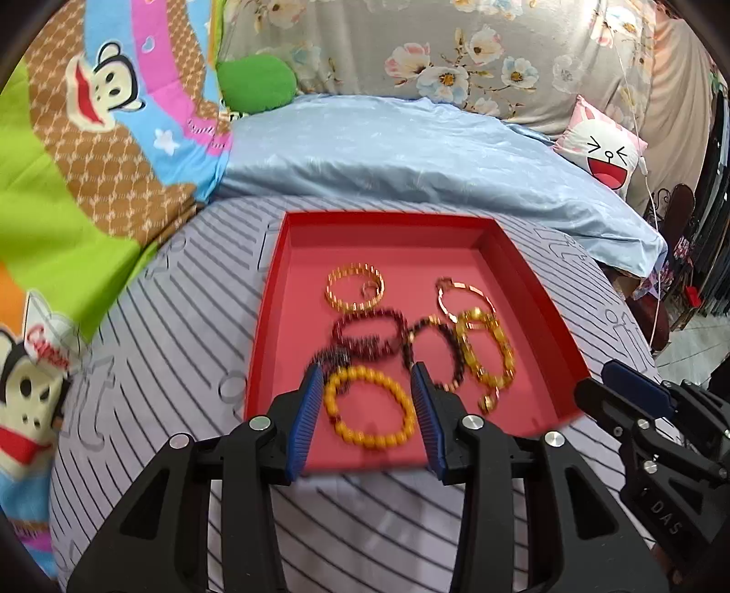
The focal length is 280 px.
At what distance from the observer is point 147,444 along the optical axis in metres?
0.14

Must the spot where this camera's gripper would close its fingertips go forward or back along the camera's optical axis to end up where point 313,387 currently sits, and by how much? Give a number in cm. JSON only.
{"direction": "back", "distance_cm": 2.8}

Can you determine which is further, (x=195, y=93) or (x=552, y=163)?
(x=552, y=163)

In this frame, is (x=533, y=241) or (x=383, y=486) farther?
(x=533, y=241)

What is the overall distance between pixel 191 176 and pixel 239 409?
1.276 feet

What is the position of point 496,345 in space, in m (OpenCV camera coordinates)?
(0.119, 0.044, 0.232)

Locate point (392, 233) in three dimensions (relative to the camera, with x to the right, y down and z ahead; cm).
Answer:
(3.0, -7.0, 30.6)

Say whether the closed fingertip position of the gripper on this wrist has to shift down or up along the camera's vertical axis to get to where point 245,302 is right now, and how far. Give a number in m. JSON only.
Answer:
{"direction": "up", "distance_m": 0.029}

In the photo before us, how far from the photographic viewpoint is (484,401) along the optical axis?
0.630 ft

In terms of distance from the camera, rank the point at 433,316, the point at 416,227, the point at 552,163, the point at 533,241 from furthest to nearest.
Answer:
the point at 552,163, the point at 533,241, the point at 416,227, the point at 433,316

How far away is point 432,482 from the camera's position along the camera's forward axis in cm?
15.5

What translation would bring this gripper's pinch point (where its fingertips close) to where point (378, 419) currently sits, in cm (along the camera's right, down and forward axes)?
(1.0, 5.2, 5.4)

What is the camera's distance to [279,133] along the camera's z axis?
0.55 m

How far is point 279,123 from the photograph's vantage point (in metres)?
0.64

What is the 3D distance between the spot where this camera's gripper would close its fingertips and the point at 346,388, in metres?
0.08

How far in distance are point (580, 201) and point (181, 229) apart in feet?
2.49

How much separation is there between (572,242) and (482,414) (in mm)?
398

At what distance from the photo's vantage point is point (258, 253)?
0.31 metres

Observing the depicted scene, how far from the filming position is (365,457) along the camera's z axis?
166 millimetres

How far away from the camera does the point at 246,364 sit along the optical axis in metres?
0.21

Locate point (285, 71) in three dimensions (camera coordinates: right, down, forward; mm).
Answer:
(-313, -884, 805)

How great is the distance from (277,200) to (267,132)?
1.014ft

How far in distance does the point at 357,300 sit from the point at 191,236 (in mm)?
254

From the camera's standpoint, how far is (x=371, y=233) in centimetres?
30.5

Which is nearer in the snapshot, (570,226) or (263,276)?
(263,276)

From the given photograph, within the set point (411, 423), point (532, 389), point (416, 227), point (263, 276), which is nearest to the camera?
point (411, 423)

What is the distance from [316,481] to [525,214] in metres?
0.53
